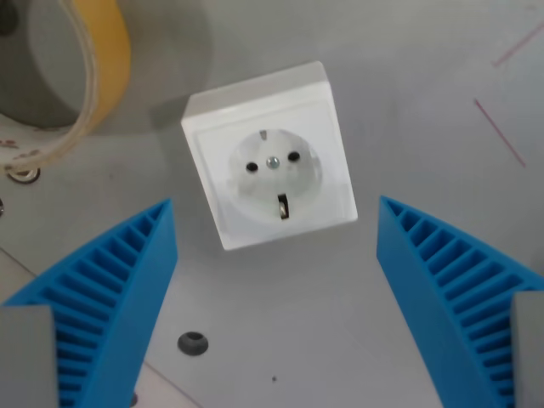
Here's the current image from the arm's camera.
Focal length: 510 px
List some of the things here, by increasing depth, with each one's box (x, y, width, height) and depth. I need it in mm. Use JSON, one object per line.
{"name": "yellow tape roll", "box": [0, 0, 131, 171], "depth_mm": 195}
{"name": "white power socket", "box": [182, 62, 176, 188], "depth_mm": 222}

